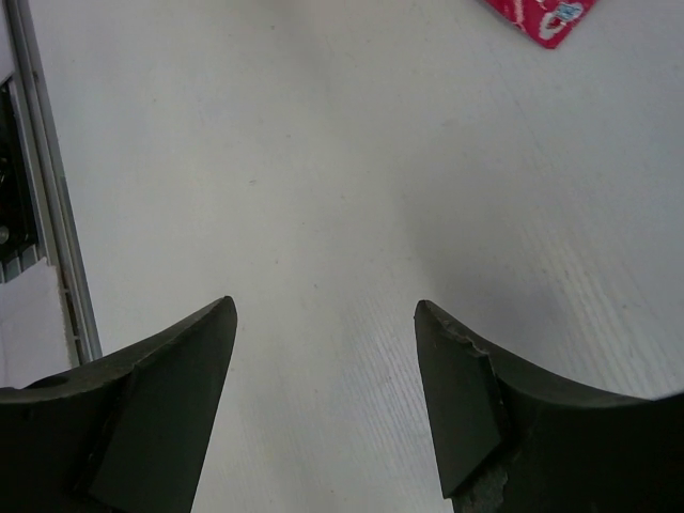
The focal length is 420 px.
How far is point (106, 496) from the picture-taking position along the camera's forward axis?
0.073 metres

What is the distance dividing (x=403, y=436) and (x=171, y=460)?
193 mm

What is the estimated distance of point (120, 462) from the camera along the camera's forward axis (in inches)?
2.90

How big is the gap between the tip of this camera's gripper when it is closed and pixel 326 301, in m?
0.142

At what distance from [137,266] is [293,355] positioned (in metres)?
0.175

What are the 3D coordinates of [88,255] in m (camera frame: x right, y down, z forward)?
(-0.243, -0.007, 0.397)

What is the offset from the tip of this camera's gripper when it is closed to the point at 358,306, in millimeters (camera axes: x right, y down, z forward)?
(17, 12, 131)

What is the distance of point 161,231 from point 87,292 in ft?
0.366

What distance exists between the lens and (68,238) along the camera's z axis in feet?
1.380

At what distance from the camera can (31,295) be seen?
42.8cm

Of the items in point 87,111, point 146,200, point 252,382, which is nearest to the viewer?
point 252,382

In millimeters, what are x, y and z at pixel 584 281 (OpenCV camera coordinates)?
(133, 10, 228)

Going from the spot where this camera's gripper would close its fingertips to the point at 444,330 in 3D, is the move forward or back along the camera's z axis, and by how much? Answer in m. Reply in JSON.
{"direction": "back", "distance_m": 0.037}

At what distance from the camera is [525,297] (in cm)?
23.9

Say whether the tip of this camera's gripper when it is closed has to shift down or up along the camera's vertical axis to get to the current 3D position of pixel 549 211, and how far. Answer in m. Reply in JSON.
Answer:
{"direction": "up", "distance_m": 0.046}

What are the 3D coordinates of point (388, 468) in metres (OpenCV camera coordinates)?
(0.029, 0.130, 0.262)

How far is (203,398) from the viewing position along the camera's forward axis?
11.7cm

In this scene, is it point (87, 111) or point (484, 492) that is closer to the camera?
point (484, 492)

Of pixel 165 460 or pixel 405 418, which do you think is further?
pixel 405 418

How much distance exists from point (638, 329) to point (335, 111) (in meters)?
0.231

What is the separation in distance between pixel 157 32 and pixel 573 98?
361 millimetres

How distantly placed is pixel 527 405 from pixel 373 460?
22.9 cm

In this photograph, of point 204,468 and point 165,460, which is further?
point 204,468

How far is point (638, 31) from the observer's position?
228mm

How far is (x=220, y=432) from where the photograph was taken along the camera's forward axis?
1.040 ft

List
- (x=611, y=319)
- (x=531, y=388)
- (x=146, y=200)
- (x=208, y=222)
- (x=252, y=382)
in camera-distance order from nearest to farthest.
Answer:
(x=531, y=388)
(x=611, y=319)
(x=252, y=382)
(x=208, y=222)
(x=146, y=200)

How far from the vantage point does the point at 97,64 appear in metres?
0.420
